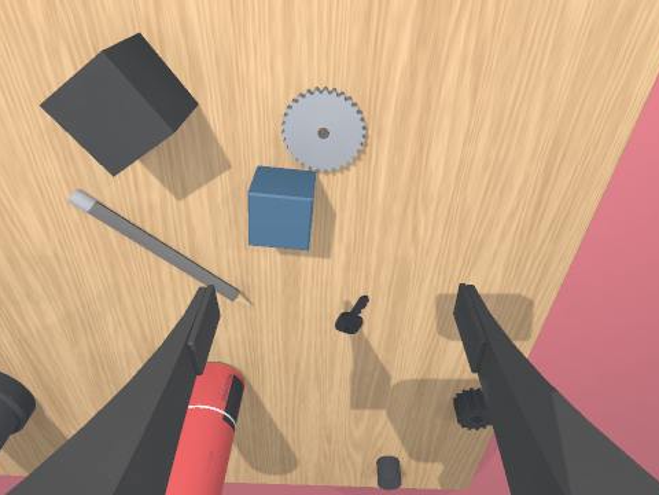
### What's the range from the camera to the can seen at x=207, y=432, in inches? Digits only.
13.2

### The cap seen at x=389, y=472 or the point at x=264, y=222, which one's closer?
point at x=264, y=222

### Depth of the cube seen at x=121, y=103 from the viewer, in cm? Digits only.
21.3

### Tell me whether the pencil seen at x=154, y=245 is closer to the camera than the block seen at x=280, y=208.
no

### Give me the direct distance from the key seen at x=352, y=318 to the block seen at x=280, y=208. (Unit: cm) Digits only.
13.5

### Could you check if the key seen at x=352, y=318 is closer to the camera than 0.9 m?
yes

